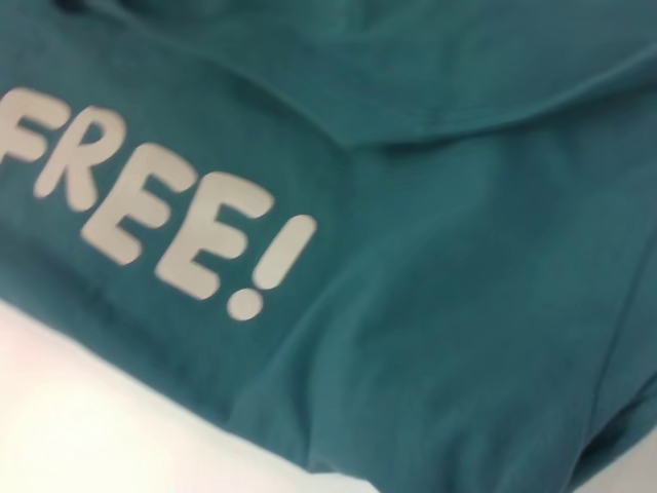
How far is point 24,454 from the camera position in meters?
0.256

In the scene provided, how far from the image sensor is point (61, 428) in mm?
255

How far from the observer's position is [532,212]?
0.755 ft

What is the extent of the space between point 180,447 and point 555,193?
17.2 cm

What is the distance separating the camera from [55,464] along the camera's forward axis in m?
0.251

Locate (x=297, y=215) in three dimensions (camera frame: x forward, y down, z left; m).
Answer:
(0.247, -0.013, 0.015)

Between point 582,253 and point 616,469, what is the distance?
0.073 metres

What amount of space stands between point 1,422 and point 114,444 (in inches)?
2.16

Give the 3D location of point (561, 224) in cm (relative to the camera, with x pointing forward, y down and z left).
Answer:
(22.8, -0.9, -8.2)

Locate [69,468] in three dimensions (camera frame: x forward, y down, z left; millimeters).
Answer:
(249, 88, 105)

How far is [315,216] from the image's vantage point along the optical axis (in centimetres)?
24.5

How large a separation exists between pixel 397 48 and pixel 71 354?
188 millimetres

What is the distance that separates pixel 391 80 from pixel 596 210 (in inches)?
3.80

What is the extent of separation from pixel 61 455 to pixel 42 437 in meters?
0.012

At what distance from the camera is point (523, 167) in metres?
0.234

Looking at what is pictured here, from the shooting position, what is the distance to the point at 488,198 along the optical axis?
0.752ft

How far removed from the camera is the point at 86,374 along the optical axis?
25.9 centimetres

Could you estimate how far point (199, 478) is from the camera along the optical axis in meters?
0.235
